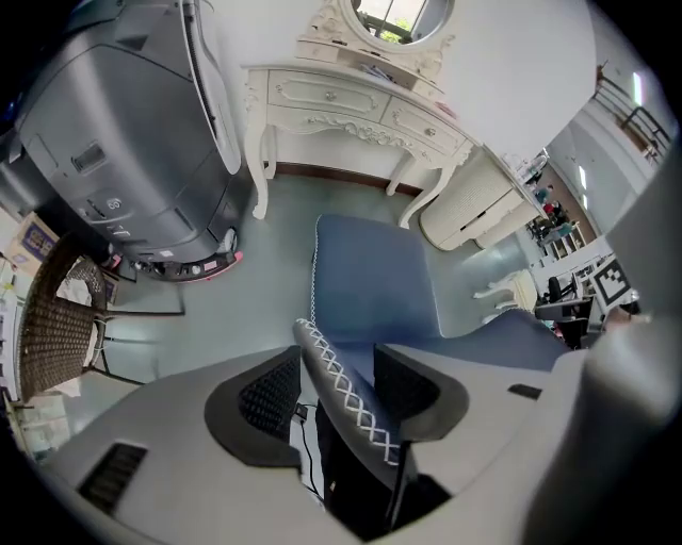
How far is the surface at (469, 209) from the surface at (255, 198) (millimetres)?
Approx. 1383 millimetres
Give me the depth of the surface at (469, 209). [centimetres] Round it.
Approx. 83 centimetres
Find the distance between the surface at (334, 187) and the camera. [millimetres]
Approx. 1146 millimetres
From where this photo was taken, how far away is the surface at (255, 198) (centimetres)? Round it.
Approx. 91 centimetres
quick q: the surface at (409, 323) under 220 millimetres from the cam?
Nope
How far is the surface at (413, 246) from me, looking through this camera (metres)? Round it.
Approx. 0.52 metres
